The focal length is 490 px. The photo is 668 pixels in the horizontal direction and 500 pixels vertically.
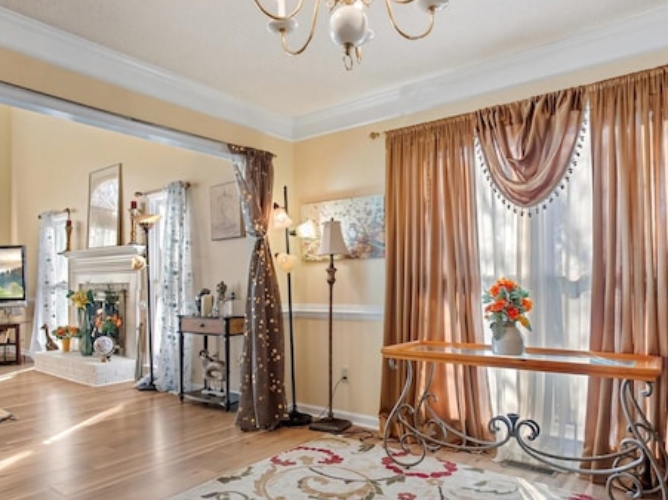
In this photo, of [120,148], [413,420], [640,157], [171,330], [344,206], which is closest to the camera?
[640,157]

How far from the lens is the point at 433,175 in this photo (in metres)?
3.72

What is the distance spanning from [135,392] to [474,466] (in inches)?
146

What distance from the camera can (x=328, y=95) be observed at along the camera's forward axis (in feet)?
13.3

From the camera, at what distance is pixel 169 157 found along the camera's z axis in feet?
18.6

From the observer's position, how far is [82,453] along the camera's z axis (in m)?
3.23

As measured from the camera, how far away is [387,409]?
3.75m

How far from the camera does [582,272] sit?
3162mm

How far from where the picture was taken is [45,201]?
299 inches

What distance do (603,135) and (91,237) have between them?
6.16 m

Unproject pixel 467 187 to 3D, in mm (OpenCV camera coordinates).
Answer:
(920, -427, 3561)

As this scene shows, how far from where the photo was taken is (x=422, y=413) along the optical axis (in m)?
3.60

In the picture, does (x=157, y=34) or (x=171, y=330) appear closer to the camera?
(x=157, y=34)

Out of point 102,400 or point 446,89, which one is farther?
point 102,400

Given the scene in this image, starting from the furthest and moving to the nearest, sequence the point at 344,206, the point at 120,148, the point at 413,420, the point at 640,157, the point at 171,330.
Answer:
the point at 120,148
the point at 171,330
the point at 344,206
the point at 413,420
the point at 640,157

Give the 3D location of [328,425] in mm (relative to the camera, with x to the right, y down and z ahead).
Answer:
(-51, 1425, 3908)

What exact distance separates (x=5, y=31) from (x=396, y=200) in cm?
267

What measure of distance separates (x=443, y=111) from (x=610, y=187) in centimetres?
130

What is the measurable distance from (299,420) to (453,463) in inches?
54.7

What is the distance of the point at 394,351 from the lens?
310 centimetres

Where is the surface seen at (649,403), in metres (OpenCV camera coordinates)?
(1.74, 0.86, 2.80)

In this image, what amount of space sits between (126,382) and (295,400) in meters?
2.57
